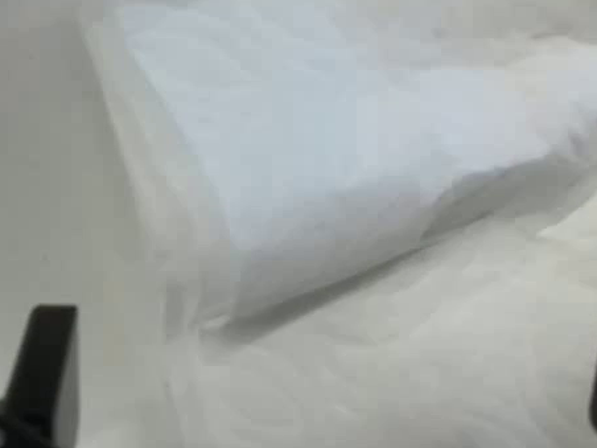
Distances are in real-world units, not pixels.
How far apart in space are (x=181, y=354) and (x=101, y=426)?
2.6 cm

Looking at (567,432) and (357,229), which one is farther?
(567,432)

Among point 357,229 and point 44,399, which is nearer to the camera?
point 44,399

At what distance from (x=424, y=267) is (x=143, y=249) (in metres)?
0.068

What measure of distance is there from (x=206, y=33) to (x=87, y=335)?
76mm

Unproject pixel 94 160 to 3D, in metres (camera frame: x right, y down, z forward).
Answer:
(-0.047, -0.015, 0.222)

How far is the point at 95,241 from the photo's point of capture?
0.224 metres

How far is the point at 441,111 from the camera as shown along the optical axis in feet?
0.731

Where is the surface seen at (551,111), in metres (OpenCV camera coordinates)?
(0.056, -0.025, 0.231)

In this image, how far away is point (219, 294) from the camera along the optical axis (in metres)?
0.220

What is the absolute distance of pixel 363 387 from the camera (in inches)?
9.43

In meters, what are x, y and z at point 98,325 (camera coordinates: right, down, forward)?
(-0.048, 0.024, 0.227)

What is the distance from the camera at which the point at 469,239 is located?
24.3 centimetres

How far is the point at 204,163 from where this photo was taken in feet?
0.679

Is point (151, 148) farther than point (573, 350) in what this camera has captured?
No

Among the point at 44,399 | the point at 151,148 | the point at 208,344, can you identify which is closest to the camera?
the point at 44,399

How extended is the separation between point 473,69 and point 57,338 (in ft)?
0.416

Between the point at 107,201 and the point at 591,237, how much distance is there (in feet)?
0.382

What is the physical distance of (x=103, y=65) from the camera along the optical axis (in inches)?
8.37

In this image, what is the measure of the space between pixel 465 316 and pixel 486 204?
28 mm

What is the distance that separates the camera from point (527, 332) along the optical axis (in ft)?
0.799

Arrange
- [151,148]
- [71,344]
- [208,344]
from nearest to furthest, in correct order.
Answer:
[71,344] → [151,148] → [208,344]

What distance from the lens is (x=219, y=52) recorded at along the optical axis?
0.213 metres
